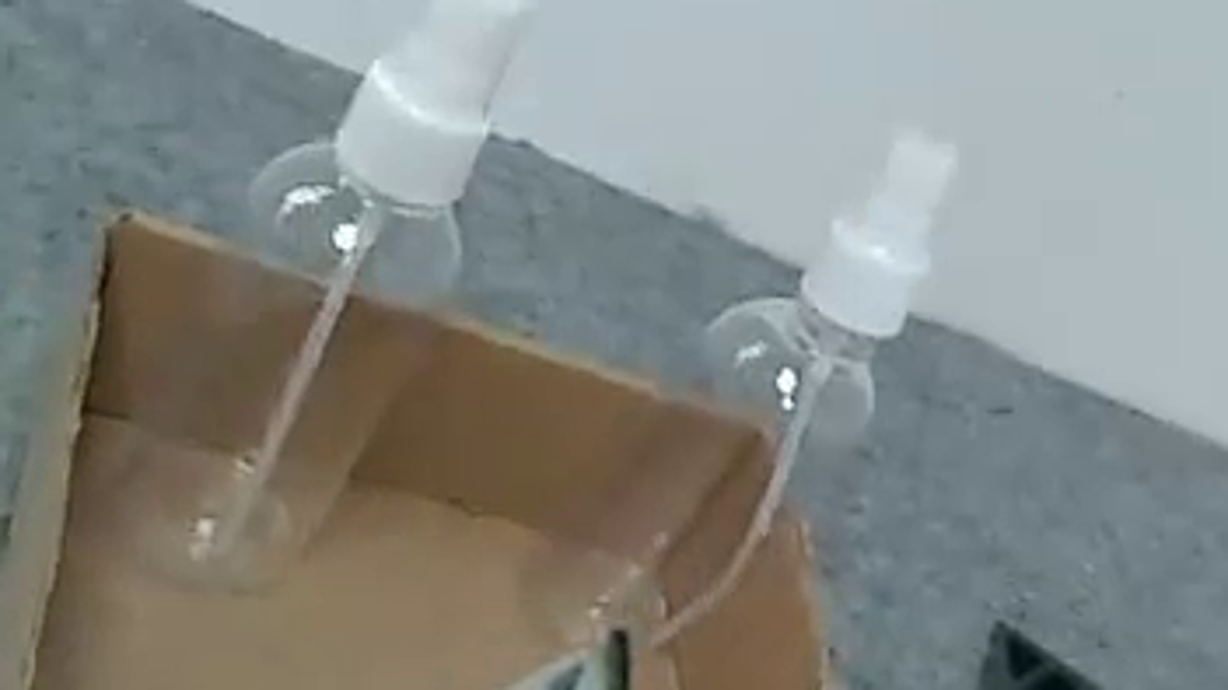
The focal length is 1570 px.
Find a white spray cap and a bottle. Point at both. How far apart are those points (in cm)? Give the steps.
White spray cap: pixel (418, 117), depth ≈ 33.6 cm
Bottle: pixel (355, 204), depth ≈ 35.3 cm
Offset across the image ≈ 2.4 cm
Depth offset = 35.3 − 33.6 = 1.7 cm
Total distance = √(offset across the image² + depth offset²) = √(2.4² + 1.7²) = 2.9 cm
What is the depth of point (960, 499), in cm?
59.2
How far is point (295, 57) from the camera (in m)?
0.571
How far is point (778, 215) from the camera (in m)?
0.667
